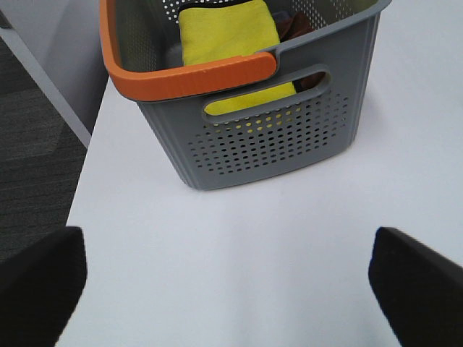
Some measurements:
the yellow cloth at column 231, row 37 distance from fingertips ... 41.7 cm
